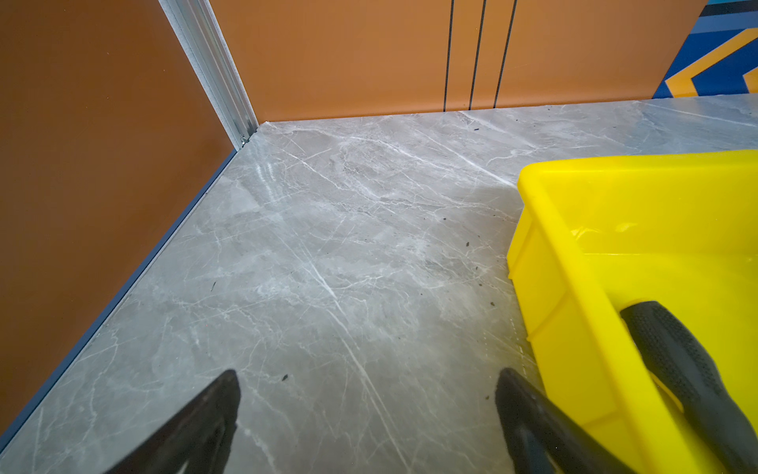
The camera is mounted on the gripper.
**Question:** Which way is the textured handle seen at [675, 356], left or right of the gripper jaws? Reply in plain English.
**Answer:** The answer is right.

**Question:** Distance the end effector must still advance to come level with the textured handle seen at [675, 356] (cm)? Reply in plain English.
**Answer:** I'd say 2.8 centimetres.

